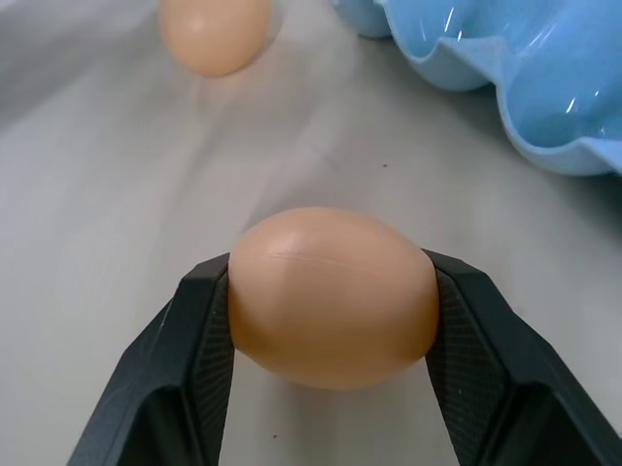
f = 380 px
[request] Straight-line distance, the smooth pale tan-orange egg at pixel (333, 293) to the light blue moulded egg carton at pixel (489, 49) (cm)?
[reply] 7.5 centimeters
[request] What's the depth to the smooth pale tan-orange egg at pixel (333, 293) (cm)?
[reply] 7.4 centimeters
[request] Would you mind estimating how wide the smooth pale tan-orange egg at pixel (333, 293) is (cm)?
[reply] 4.3 centimeters
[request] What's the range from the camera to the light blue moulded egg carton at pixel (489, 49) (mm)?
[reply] 96 millimeters
